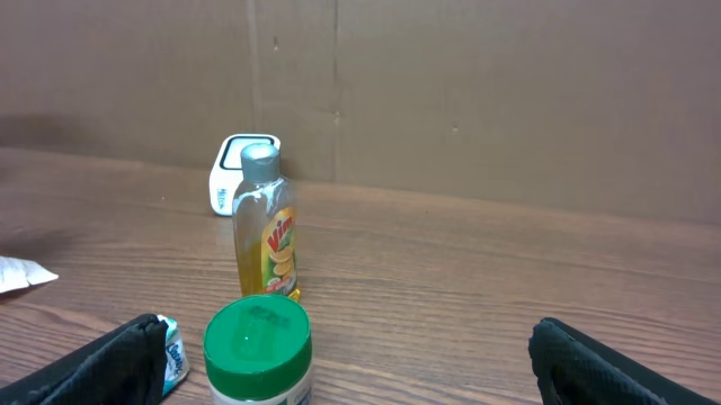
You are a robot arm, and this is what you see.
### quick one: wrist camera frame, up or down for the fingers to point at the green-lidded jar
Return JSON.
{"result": "down"}

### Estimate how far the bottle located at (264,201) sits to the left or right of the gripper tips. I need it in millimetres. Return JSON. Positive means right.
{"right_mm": -78}

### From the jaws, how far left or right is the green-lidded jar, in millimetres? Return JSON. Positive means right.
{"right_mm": -60}

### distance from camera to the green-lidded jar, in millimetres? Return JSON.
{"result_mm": 215}

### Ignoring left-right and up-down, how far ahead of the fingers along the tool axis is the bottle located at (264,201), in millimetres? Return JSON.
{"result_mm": 200}

